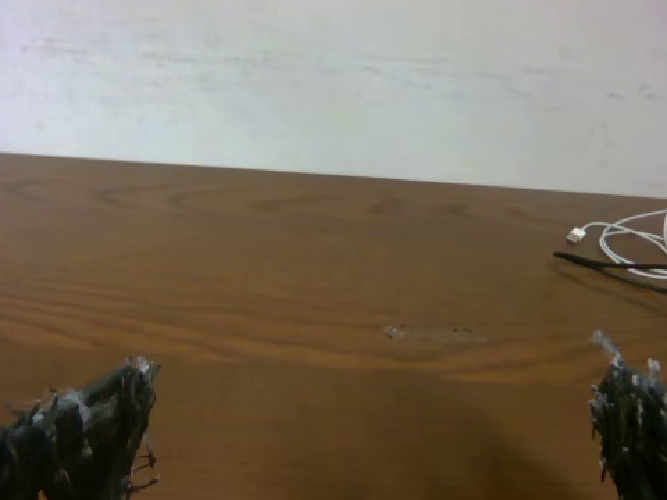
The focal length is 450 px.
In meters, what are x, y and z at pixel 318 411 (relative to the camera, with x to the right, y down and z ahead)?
(-0.009, 0.105, 0.295)

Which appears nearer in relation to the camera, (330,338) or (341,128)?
(330,338)

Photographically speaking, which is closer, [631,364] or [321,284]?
[631,364]

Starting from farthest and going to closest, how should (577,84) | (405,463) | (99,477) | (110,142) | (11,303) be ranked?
(110,142) → (577,84) → (11,303) → (405,463) → (99,477)

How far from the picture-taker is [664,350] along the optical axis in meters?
0.340

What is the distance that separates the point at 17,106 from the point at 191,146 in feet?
0.771

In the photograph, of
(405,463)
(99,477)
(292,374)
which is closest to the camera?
(99,477)

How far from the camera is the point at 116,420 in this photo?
85 millimetres

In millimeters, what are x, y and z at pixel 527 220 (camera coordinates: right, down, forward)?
(232, -36, 524)

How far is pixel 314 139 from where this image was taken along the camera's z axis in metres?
0.600

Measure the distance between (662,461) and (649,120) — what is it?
60.7cm

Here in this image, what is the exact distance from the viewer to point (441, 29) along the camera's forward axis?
514 millimetres

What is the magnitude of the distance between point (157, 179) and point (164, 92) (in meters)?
0.113

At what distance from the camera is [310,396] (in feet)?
0.999

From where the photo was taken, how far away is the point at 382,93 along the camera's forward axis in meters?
0.559

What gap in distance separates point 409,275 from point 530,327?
11.6 centimetres

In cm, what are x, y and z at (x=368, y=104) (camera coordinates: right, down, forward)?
(4.6, -18.4, 56.9)

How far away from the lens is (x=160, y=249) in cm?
45.8

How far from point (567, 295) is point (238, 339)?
0.293 meters

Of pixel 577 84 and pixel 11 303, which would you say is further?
pixel 577 84

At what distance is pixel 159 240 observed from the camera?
1.543 feet

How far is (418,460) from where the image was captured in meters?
0.265

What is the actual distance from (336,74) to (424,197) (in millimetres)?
187
